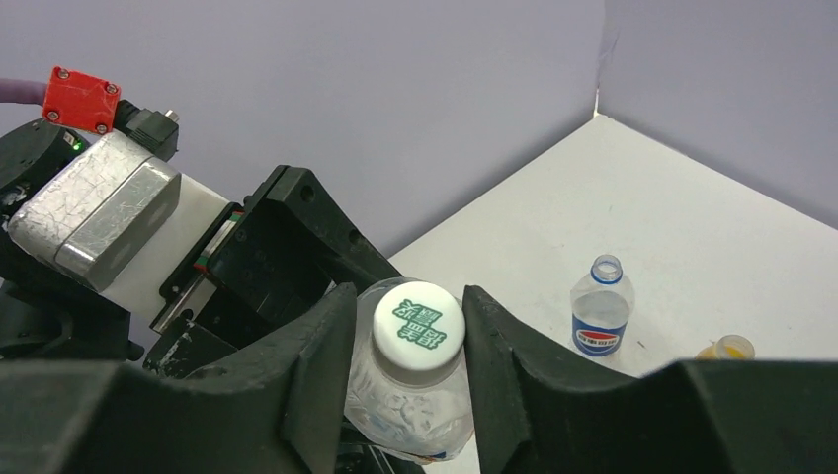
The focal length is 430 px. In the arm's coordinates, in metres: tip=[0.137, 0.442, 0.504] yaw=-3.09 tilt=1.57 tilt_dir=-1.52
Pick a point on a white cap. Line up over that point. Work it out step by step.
White cap: at (417, 316)
Spot straight below the gripper: below the image
Offset right in the image ≈ 0.005 m
Offset up in the image ≈ -0.015 m, after correcting for the viewing angle (in raw pixels, the point is above the landing spot)
Image right, in the arm's axes = (cos(yaw), sin(yaw)) = (cos(-3.09), sin(-3.09)) = (-0.999, -0.052)
Image up, in the arm's axes = (-sin(yaw), cos(yaw)) = (0.052, -0.999)
Move = offset right × image right + offset up × image up = 0.005 × (-0.999, -0.052) + (-0.015) × (0.052, -0.999) = (-0.006, 0.015) m
Goal = tip + move = (0.137, 0.442) + (-0.006, 0.015) = (0.131, 0.457) m
Length of the move = √((-0.006)² + 0.015²) = 0.016 m
Lined up to begin with (within 0.02 m)? 0.016 < 0.02, so yes
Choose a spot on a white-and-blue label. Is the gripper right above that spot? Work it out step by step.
White-and-blue label: at (598, 341)
Spot straight below the gripper: below the image
Offset right in the image ≈ 0.135 m
Offset up in the image ≈ 0.153 m
Image right, in the arm's axes = (cos(yaw), sin(yaw)) = (cos(-3.09), sin(-3.09)) = (-0.999, -0.052)
Image up, in the arm's axes = (-sin(yaw), cos(yaw)) = (0.052, -0.999)
Move = offset right × image right + offset up × image up = 0.135 × (-0.999, -0.052) + 0.153 × (0.052, -0.999) = (-0.127, -0.160) m
Goal = tip + move = (0.137, 0.442) + (-0.127, -0.160) = (0.010, 0.282) m
Length of the move = √((-0.127)² + (-0.160)²) = 0.204 m
Lined up (within 0.02 m)? 0.204 ≥ 0.02, so no
